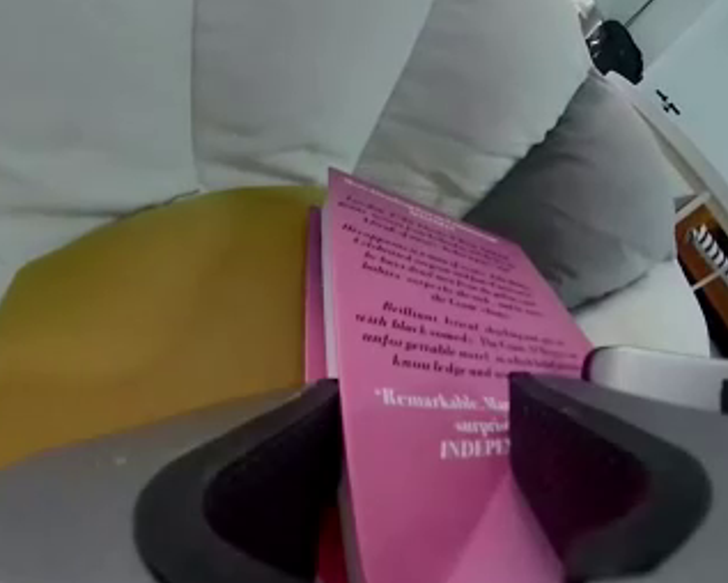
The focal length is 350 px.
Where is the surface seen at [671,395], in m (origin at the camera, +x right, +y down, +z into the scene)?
(0.121, 0.050, 0.111)

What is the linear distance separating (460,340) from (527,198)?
0.833 feet

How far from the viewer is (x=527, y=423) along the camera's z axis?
0.285ft

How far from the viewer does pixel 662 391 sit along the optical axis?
0.372ft

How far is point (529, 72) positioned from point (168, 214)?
318 mm

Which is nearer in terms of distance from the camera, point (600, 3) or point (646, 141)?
point (646, 141)

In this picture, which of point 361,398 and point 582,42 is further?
point 582,42

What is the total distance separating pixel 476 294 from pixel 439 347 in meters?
0.030

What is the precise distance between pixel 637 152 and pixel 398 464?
40.4 cm

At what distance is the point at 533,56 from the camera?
0.251 meters

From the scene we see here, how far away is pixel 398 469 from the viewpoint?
0.297 ft

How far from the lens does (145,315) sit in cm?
14.8

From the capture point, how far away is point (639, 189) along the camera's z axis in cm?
29.2

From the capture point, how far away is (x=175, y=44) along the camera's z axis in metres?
0.159

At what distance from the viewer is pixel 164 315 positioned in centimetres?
15.1

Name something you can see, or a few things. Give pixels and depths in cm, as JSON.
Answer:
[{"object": "cushion", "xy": [113, 315], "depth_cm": 14.3}, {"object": "book", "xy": [446, 386], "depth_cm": 11.0}]

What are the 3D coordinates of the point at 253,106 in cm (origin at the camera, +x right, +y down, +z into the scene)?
(-7.8, -12.0, 20.8)

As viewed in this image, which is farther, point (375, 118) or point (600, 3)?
point (600, 3)
